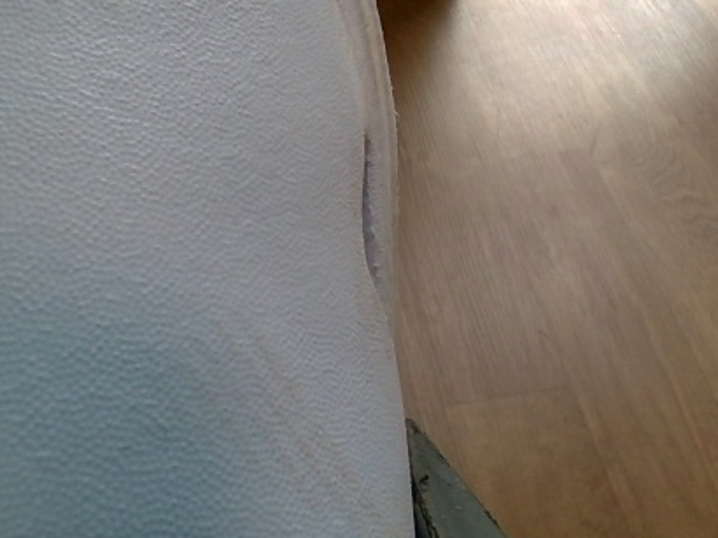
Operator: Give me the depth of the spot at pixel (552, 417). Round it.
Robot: 55 centimeters
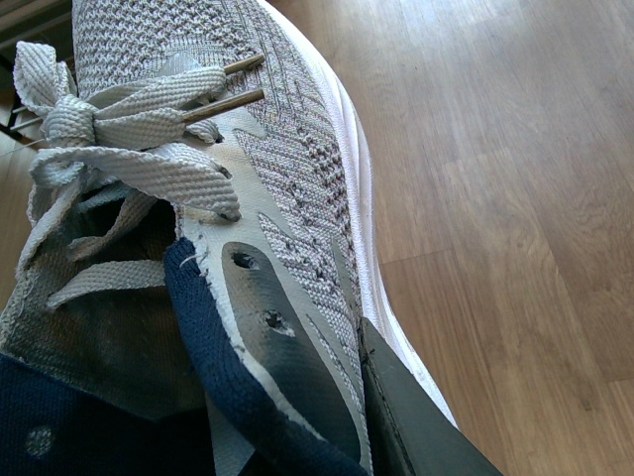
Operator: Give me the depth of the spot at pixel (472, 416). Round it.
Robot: 48 centimeters
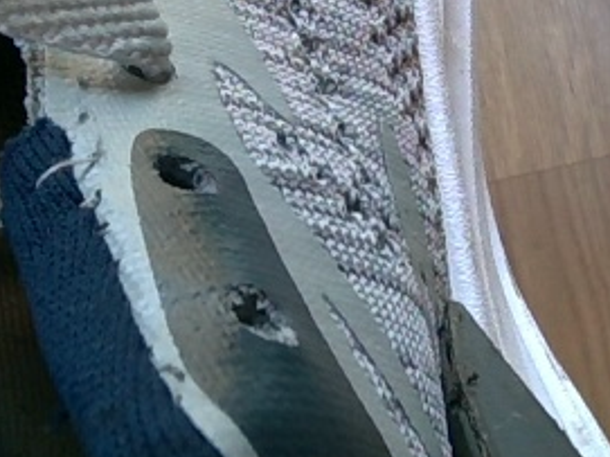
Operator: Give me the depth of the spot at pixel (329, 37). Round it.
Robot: 10 centimeters
